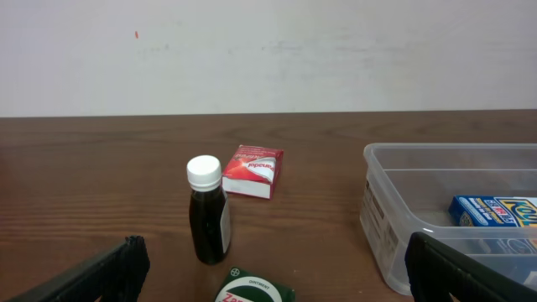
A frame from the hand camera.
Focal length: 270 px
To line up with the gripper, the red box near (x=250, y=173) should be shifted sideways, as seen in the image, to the right.
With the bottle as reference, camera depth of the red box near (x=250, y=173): farther.
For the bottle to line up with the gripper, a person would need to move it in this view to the right.
